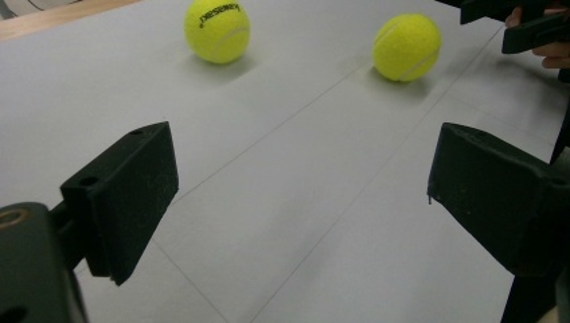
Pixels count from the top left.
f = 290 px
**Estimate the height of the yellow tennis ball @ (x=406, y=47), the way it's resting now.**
~6.4 cm

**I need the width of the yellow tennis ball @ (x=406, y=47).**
~6.3 cm

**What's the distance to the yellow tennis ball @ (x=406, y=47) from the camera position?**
~27.7 cm

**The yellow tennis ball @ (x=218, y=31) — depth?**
~27.2 cm

